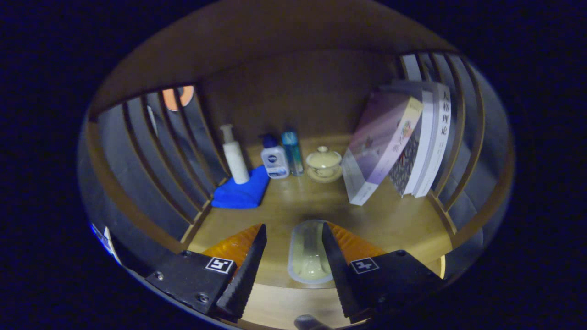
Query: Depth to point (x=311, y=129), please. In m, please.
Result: 0.353 m
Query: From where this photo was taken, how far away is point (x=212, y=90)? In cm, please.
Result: 28.8 cm
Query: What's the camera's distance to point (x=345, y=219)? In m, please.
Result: 0.248 m
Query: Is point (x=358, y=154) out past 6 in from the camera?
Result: yes
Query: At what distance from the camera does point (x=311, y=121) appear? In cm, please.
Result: 34.0 cm
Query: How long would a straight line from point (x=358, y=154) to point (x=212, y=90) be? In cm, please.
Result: 40.7 cm
